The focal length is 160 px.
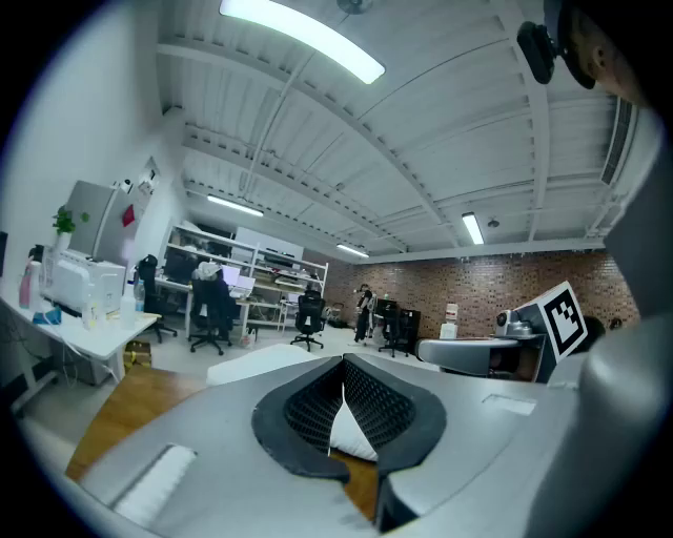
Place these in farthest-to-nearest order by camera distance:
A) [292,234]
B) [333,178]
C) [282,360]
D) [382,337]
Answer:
[292,234] > [382,337] > [333,178] > [282,360]

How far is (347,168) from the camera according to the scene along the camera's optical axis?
6.716ft

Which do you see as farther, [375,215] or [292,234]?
[292,234]

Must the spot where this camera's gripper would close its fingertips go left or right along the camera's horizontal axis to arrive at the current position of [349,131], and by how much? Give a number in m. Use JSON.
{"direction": "right", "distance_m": 0.098}

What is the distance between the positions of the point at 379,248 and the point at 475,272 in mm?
2907

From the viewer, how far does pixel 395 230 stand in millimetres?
3668

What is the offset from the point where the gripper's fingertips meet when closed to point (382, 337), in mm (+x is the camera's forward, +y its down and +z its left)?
(3716, 1653, -1098)

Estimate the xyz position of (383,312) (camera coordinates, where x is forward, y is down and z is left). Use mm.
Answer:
(3487, 941, -1008)

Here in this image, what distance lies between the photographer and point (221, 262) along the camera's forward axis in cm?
311.6

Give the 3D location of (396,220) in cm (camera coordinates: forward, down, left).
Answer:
(319.9, -109.8, -123.7)

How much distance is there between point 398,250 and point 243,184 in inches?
176.42

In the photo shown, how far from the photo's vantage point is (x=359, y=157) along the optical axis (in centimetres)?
180.3

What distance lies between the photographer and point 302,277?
4.071 metres

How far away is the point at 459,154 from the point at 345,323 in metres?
5.448

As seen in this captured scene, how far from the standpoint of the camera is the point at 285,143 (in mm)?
1691

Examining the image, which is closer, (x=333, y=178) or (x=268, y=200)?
(x=333, y=178)

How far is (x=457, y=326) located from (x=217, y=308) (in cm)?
449.6

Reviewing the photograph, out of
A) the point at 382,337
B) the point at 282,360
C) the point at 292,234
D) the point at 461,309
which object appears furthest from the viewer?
the point at 292,234

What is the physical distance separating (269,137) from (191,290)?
8.433 feet

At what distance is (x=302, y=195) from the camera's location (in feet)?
8.617

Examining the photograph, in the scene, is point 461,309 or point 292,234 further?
point 292,234

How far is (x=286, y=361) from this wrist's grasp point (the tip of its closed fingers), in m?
0.552

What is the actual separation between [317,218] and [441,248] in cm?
340.5

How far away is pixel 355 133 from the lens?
1.299 meters

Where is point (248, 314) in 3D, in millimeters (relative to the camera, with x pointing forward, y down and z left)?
(3338, 1009, 2094)

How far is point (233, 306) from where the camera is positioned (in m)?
1.966

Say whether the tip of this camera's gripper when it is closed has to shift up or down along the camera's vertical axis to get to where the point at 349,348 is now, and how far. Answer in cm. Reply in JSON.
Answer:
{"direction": "down", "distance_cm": 159.8}
